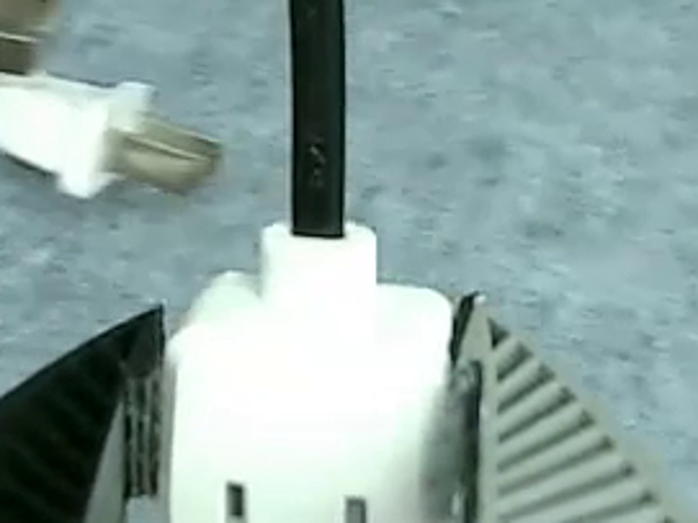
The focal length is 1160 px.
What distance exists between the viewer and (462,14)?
0.172m

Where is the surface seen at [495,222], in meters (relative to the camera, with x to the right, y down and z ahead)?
(0.024, -0.006, 0.192)

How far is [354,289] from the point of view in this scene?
0.125 m

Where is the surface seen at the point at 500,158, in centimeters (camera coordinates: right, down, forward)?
(2.4, -1.6, 18.5)

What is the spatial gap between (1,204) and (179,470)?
0.268ft

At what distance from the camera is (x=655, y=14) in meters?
0.174

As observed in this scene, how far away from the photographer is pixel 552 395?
118 mm

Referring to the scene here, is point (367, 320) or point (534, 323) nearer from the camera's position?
point (367, 320)

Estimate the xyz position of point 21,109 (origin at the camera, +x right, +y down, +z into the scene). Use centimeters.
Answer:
(-4.6, -2.1, 16.0)

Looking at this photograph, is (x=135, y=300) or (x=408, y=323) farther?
(x=135, y=300)

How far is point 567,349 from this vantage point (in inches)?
8.17

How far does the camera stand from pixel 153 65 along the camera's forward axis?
17.4 centimetres

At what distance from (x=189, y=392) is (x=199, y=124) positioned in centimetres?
7.0

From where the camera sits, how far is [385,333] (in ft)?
0.410

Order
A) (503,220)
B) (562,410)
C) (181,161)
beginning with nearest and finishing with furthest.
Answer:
(562,410) → (181,161) → (503,220)

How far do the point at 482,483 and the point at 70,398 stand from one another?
0.134 ft

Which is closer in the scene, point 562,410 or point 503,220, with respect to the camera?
point 562,410

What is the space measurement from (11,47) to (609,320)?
11.0cm

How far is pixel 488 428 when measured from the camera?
0.363 ft

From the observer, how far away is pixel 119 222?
18.9 centimetres

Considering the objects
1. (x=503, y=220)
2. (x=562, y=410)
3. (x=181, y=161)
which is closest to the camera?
(x=562, y=410)

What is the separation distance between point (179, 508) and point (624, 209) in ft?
0.325
